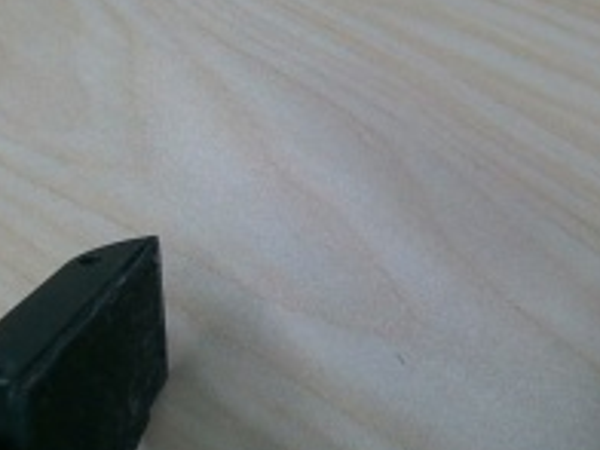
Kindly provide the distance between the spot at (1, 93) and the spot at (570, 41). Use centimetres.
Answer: I get 11.4 cm.
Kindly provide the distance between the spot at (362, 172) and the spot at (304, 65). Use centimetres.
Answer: I get 2.8 cm.
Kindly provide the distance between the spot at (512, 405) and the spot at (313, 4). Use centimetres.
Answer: I get 9.1 cm.
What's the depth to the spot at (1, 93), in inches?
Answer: It's 5.3 in away.
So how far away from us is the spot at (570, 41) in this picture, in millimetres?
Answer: Close to 131 mm.
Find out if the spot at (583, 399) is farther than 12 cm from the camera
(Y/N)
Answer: N.
